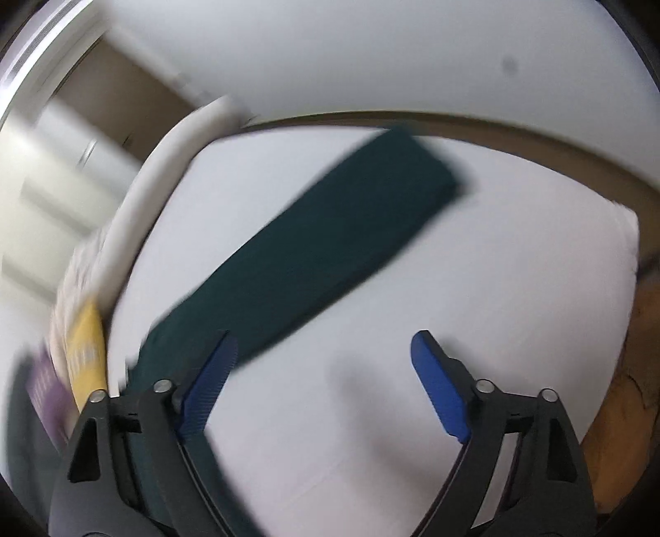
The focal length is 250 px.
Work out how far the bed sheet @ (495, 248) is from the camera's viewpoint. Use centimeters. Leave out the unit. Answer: 15.0
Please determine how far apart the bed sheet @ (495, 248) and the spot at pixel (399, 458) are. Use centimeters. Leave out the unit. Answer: 16.1
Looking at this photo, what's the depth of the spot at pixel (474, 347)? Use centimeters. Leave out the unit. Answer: 13.4
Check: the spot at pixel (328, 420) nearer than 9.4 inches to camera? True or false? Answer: True
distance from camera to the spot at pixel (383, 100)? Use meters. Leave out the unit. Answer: 0.905
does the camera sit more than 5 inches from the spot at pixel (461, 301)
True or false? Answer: True
